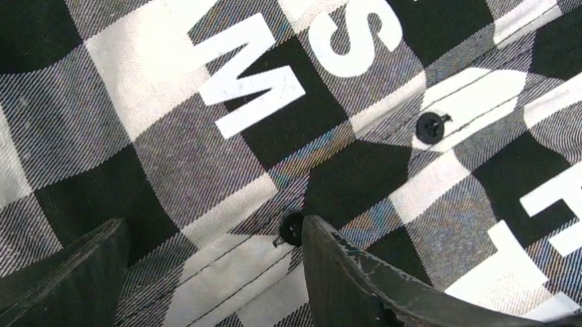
If the photo is flipped horizontally, on which side of the black button @ (x=432, y=122) would the white lettering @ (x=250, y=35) appear: left or right? right
For the part of the fabric @ (x=173, y=72) to be deleted by the crop, which half of the frame should be trimmed off, right or left? left
If this photo were mirrored left-to-right, would the black button @ (x=432, y=122) then appear to the left of the white lettering? yes
